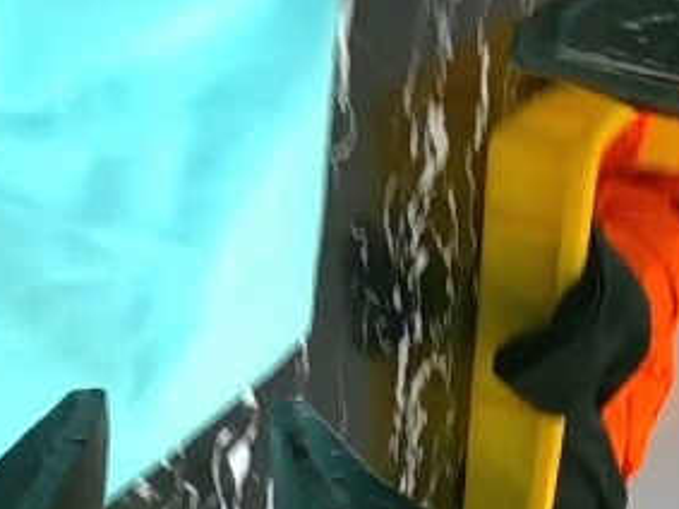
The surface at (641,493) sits 0.870 metres from the camera.
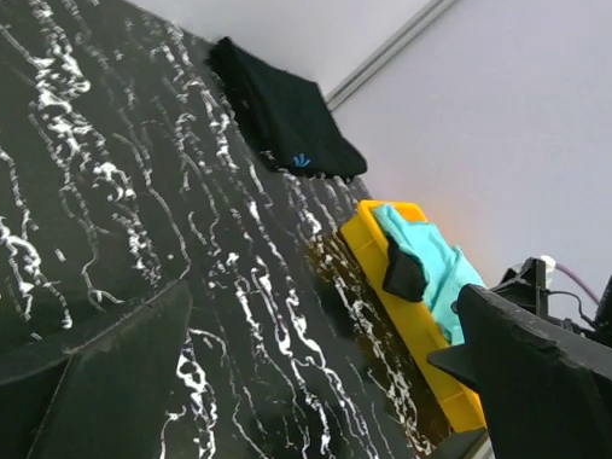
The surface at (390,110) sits 0.986 metres from the camera.
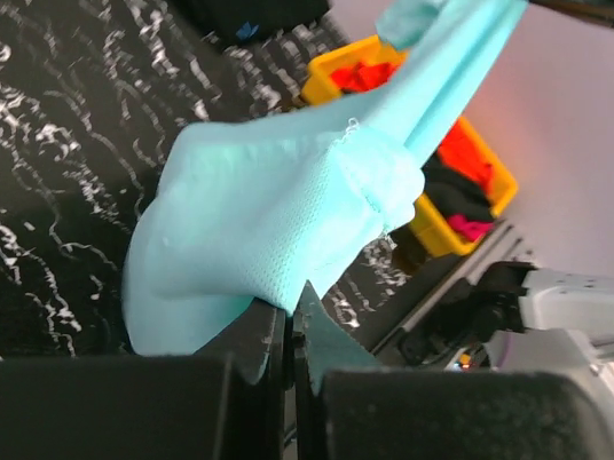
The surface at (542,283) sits 0.526 metres from the camera.
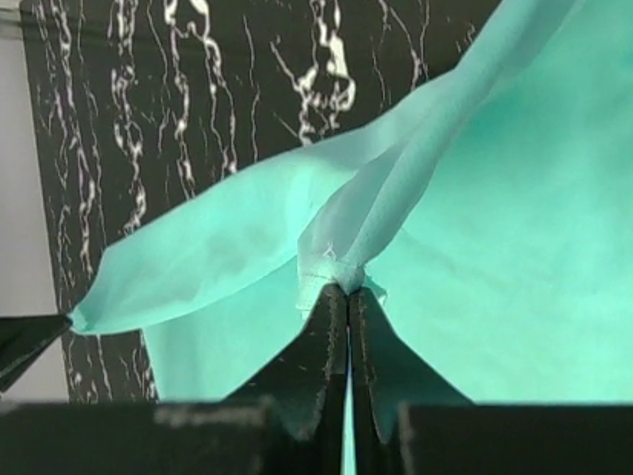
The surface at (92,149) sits 0.664 metres from the camera.
